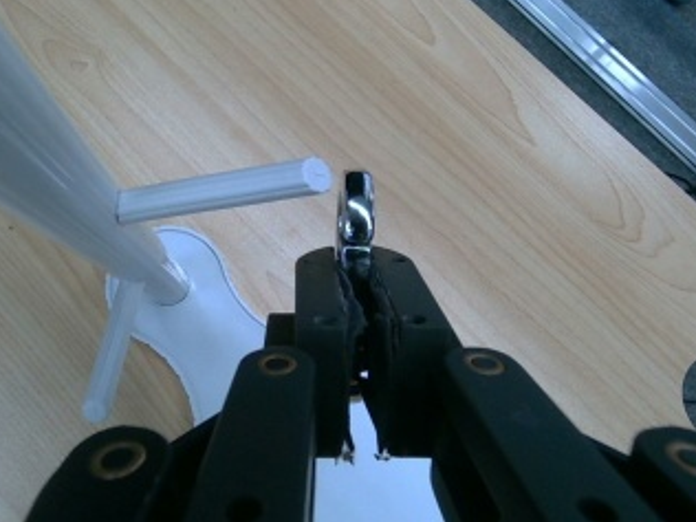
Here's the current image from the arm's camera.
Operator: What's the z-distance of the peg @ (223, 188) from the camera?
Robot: 9.2 centimetres, roughly.
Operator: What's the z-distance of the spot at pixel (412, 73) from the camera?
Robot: 28.7 centimetres, roughly.
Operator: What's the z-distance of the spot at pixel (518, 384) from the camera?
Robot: 6.9 centimetres, roughly.
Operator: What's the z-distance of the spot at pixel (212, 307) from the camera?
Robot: 23.0 centimetres, roughly.
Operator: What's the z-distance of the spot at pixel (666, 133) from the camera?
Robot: 116.4 centimetres, roughly.
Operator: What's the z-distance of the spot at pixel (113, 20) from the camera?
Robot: 26.0 centimetres, roughly.
